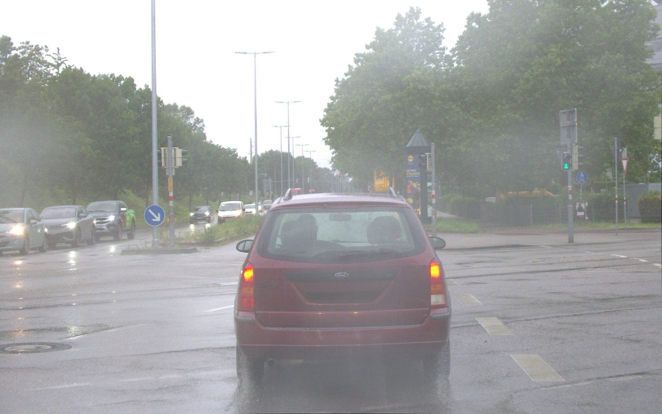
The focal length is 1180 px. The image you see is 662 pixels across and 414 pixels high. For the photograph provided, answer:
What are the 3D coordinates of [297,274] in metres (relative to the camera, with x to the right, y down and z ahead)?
(-0.22, 0.50, 8.24)

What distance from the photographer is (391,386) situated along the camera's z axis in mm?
8181

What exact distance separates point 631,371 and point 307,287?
3.31 m

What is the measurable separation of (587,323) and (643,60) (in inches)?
2239

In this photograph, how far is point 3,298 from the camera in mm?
17795

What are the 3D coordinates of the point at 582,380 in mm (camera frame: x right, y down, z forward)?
(2054, 1425, 9558)

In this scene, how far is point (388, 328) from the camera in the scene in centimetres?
817

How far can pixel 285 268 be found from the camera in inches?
322

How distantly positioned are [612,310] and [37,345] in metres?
6.89

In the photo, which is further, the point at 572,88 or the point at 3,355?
the point at 572,88

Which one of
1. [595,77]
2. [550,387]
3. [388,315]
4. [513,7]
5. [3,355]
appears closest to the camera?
[388,315]

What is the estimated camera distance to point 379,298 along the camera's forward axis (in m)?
8.17

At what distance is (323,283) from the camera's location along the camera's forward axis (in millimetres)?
8146

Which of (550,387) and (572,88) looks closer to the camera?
(550,387)

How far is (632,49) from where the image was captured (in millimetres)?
67341

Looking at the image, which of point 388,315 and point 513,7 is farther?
point 513,7

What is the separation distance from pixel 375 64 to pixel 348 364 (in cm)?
6243

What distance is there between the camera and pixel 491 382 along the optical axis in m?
9.31

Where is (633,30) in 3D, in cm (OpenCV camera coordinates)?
(1715, -963, 6648)

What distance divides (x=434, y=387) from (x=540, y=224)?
6256cm

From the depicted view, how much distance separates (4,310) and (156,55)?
1785 cm

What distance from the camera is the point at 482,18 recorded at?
2842 inches

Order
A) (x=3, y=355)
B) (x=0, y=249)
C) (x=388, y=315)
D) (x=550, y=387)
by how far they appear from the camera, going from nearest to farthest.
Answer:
(x=388, y=315) < (x=550, y=387) < (x=3, y=355) < (x=0, y=249)
